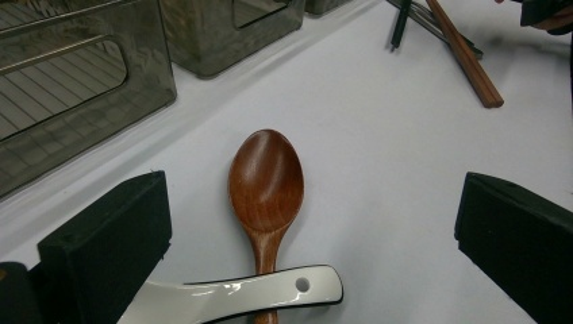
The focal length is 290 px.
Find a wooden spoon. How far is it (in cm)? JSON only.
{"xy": [265, 173], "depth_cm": 16.7}
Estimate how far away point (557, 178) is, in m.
0.208
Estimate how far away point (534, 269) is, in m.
0.064
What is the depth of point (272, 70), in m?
0.260
